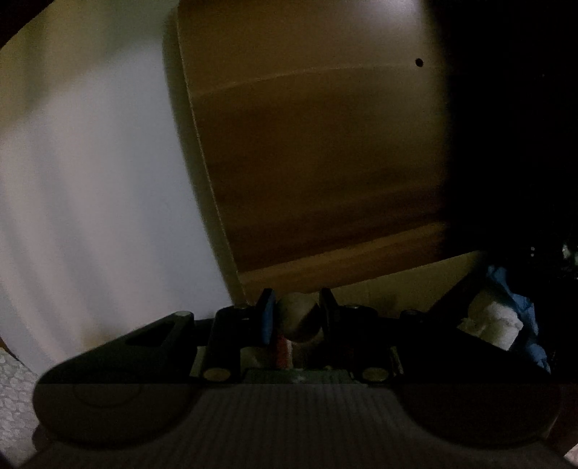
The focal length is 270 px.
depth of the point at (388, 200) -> around 20.4 centimetres
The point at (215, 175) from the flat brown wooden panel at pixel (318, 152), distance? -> around 7.4 centimetres
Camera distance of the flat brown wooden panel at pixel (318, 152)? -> around 18.5 centimetres
